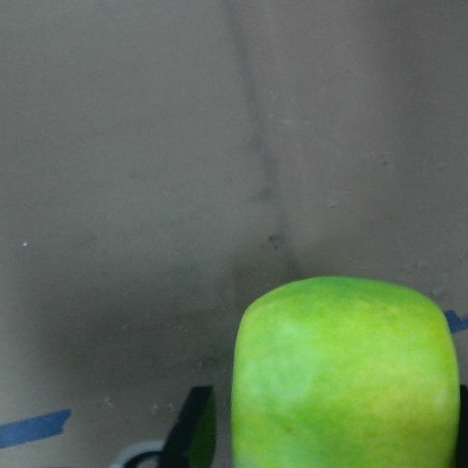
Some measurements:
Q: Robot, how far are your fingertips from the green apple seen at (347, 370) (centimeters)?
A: about 4.1 cm
